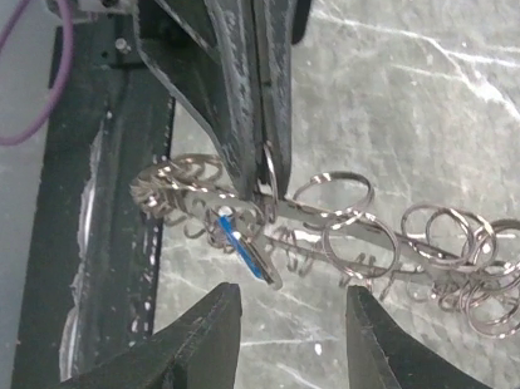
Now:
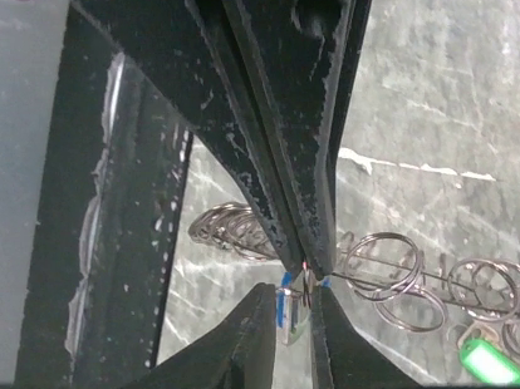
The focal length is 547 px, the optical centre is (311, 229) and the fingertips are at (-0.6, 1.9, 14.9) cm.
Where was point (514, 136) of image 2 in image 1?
[439, 197]
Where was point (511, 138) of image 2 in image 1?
[437, 200]
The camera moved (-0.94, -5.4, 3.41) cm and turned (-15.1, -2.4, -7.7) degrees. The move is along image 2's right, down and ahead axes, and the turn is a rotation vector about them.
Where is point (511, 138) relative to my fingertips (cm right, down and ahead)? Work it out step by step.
In image 1: (437, 200)
Lens distortion: small
Without the rotation = (437, 200) rotated by (15.1, 2.4, 7.7) degrees = (481, 69)
Disparity in y = 69 − 138 = -69 px
Pixels from centre = 69 − 229 = -160 px
Depth = (focal length × move down − pixels from centre × move ahead) ÷ disparity = (547 × (-5.4) − (-160) × 3.41) ÷ (-69) = (-2953.8 − (-545.6)) ÷ (-69) = -2408.2 ÷ (-69) = 34.9 cm
Right of the camera = (x − centre x) × depth ÷ focal length = (511 − 311) × 34.9 ÷ 547 = 12.8 cm
Down from the camera = (y − centre y) × depth ÷ focal length = (138 − 229) × 34.9 ÷ 547 = -5.8 cm
Offset = (right, down, depth) − fingertips = (12.8, -5.8, 34.9) − (-0.6, 1.9, 14.9) = (13.4, -7.7, 20.0) cm
Would closing now pinch that exact spot? no
